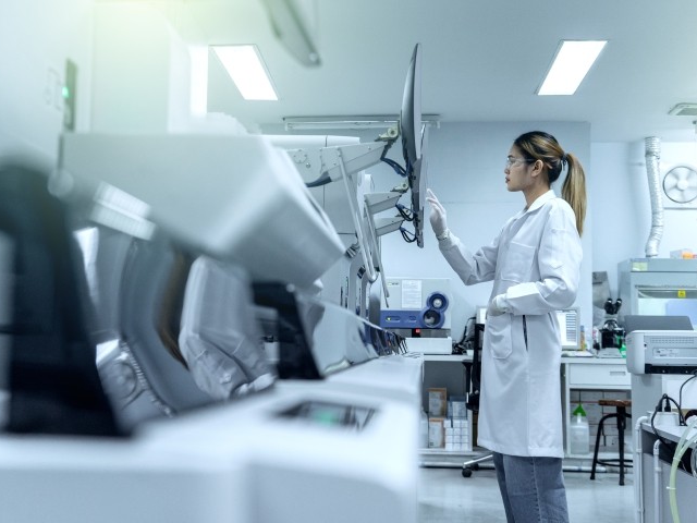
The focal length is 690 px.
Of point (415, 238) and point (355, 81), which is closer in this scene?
point (415, 238)

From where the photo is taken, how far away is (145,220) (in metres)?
0.59

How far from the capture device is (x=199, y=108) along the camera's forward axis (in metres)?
1.03

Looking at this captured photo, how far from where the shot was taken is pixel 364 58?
4.26 m

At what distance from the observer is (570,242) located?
2.02m

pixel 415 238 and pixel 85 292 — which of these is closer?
pixel 85 292

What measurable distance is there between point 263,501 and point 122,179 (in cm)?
57

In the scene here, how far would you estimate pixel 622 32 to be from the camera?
386 cm

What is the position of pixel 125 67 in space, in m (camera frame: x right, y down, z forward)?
(-0.30, -0.26, 0.93)

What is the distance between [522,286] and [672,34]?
8.91ft

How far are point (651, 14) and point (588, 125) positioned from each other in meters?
1.81

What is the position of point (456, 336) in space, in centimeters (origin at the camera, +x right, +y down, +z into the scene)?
(85, 58, 540)

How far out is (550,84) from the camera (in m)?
4.66

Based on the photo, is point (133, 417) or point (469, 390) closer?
point (133, 417)

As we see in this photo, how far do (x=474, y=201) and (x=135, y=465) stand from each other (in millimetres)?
5353

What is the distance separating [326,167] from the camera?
5.45ft

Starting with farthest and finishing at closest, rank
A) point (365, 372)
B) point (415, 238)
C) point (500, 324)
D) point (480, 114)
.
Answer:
point (480, 114), point (415, 238), point (500, 324), point (365, 372)

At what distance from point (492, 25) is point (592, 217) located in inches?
95.5

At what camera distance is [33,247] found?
34cm

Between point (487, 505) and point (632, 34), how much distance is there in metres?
2.68

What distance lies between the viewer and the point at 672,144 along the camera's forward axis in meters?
5.91

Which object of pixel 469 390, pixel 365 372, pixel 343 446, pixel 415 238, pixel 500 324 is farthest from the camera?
pixel 469 390

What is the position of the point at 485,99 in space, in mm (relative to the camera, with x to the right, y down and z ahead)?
(982, -1162, 4970)
